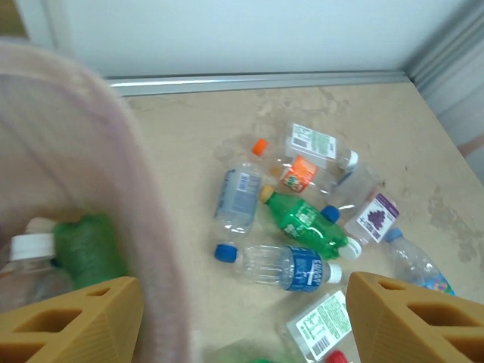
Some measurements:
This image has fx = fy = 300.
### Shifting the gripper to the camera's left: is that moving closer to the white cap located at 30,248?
yes

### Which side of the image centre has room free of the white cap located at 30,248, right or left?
right

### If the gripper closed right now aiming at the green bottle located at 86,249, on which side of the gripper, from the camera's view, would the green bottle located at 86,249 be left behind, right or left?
left

